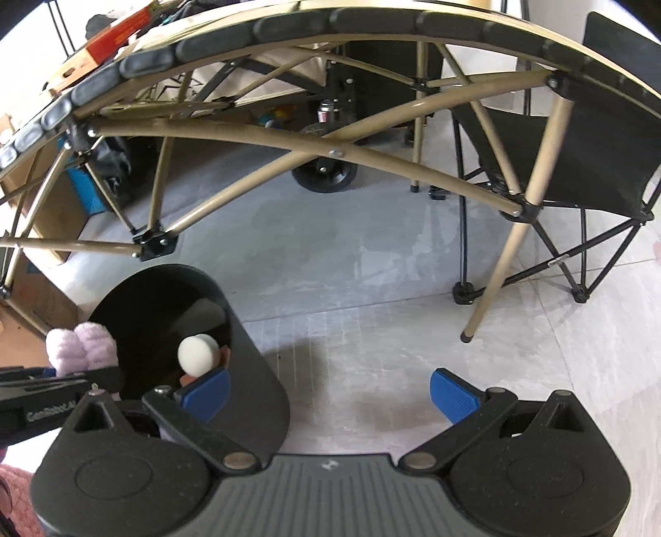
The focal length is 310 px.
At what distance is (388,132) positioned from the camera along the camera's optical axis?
3.087 ft

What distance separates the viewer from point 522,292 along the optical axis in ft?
1.866

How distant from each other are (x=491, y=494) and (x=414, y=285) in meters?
0.580

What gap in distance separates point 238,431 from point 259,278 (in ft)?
1.342

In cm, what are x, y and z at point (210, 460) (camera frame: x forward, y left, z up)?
(5.5, 2.6, -3.4)

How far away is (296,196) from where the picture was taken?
0.779 meters

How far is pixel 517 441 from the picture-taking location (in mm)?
56

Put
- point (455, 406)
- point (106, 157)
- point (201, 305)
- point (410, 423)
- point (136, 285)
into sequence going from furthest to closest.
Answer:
point (106, 157)
point (410, 423)
point (201, 305)
point (136, 285)
point (455, 406)

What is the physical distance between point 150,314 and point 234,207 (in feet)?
1.638

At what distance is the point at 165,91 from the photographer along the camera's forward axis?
54.1cm

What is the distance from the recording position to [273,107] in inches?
39.25

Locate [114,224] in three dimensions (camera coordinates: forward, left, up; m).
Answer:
(0.836, 0.747, 0.253)

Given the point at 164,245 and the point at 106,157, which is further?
the point at 106,157

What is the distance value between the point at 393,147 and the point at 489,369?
73.1 cm

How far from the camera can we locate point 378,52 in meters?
0.562

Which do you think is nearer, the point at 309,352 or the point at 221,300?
the point at 221,300

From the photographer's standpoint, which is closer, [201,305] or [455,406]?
[455,406]

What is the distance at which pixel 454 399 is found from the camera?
10.8cm

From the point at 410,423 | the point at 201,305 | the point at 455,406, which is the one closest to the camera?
the point at 455,406

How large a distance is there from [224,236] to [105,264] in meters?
0.416

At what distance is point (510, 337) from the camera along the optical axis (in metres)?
0.518

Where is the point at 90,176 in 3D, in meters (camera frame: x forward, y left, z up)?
(0.754, 0.836, 0.420)

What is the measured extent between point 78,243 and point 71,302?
0.591 meters
